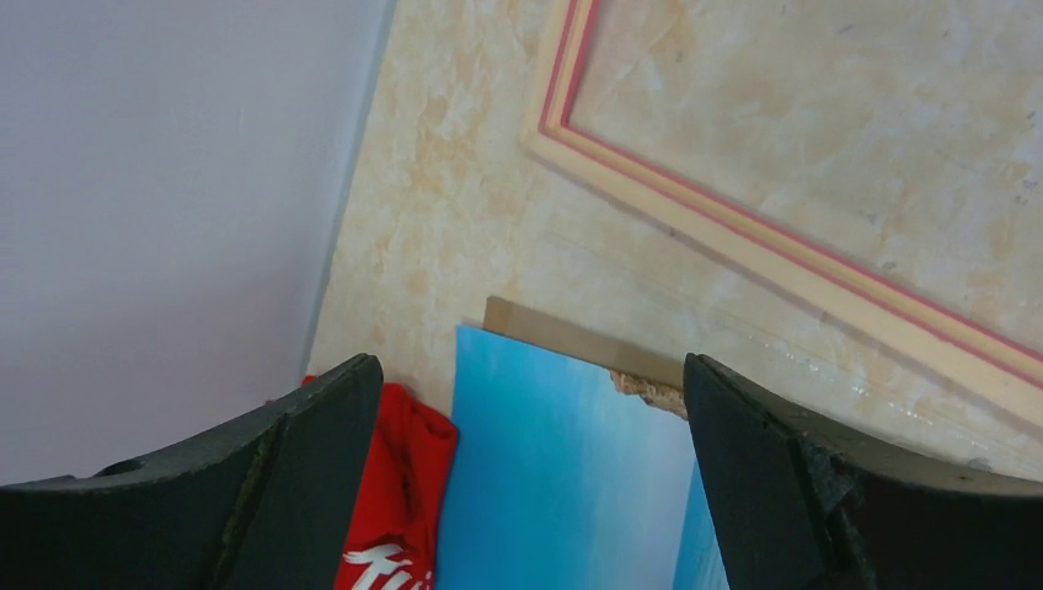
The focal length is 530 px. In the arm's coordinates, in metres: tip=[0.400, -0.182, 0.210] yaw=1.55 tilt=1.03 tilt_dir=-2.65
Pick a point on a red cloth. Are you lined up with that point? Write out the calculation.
Red cloth: at (392, 534)
Where the gripper would land if lowered straight down: (741, 324)
Error right in the image ≈ -0.241 m
Error up in the image ≈ -0.171 m
Image right, in the arm's axes = (cos(yaw), sin(yaw)) = (cos(1.55), sin(1.55)) = (0.021, 1.000)
Image up, in the arm's axes = (-sin(yaw), cos(yaw)) = (-1.000, 0.021)
Move = error right × image right + error up × image up = -0.241 × (0.021, 1.000) + (-0.171) × (-1.000, 0.021) = (0.166, -0.245) m
Target = tip + move = (0.400, -0.182) + (0.166, -0.245) = (0.566, -0.427) m
Distance to move = √(0.166² + (-0.245)²) = 0.296 m
Lined up (within 0.02 m)? 0.296 ≥ 0.02, so no
